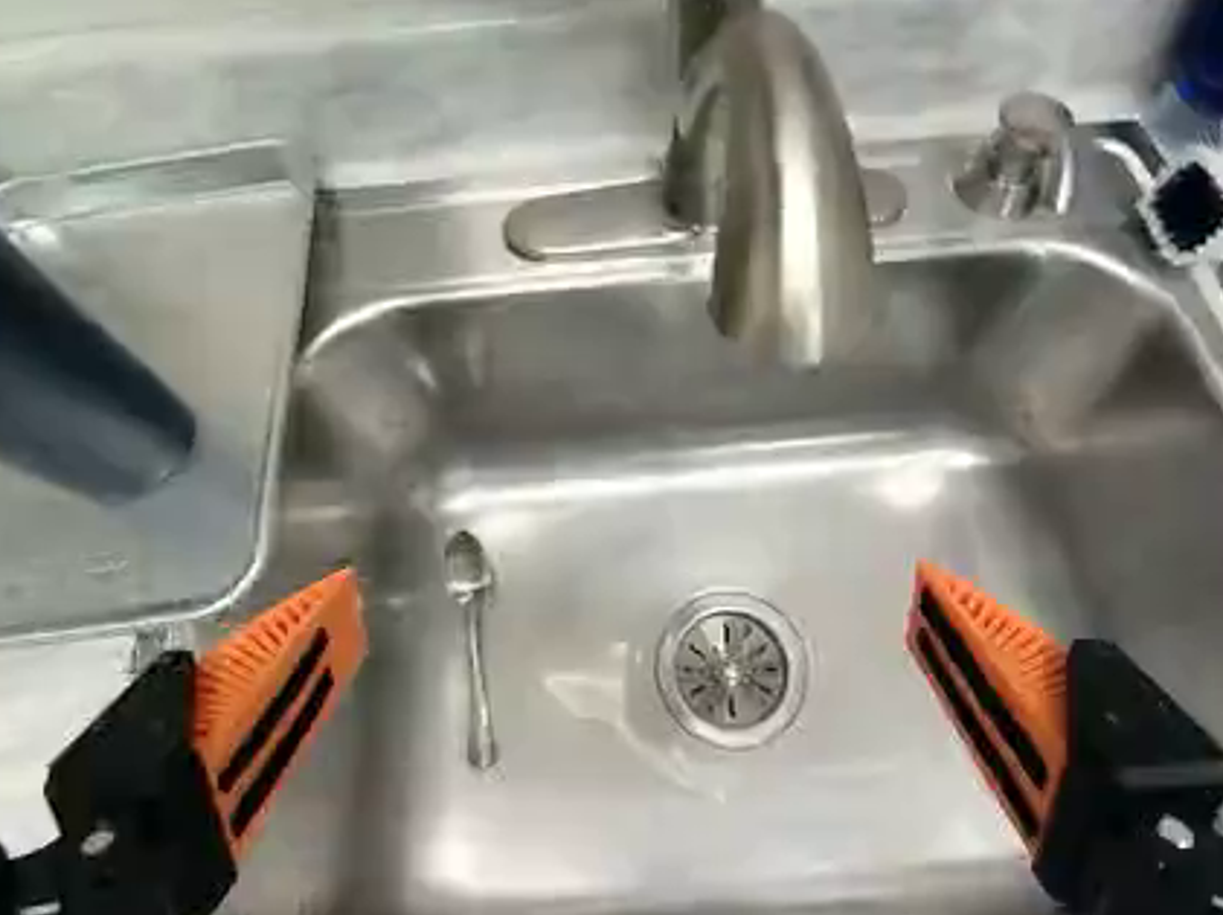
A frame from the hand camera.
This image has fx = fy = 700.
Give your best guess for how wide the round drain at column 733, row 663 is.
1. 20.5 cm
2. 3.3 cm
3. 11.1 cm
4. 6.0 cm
3
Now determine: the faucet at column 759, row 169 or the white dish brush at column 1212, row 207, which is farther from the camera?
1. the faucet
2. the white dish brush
2
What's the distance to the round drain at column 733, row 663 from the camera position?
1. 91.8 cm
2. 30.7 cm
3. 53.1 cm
3
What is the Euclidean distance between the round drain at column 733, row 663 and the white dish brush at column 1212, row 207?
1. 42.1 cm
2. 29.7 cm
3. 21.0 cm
1
